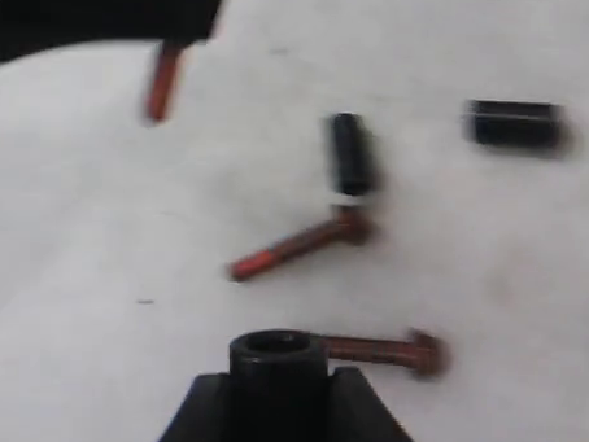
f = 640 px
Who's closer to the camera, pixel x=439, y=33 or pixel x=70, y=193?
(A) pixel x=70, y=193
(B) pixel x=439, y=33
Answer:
(B) pixel x=439, y=33
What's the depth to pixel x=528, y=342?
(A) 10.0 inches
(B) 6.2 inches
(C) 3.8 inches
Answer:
(A) 10.0 inches
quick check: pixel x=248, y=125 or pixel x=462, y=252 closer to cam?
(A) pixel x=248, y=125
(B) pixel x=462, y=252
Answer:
(B) pixel x=462, y=252
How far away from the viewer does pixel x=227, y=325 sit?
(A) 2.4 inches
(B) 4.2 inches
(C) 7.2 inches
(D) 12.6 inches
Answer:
(D) 12.6 inches
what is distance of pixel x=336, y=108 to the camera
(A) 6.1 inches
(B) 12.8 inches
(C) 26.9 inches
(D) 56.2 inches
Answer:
(B) 12.8 inches
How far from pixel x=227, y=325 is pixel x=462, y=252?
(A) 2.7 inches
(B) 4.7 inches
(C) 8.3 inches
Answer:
(B) 4.7 inches
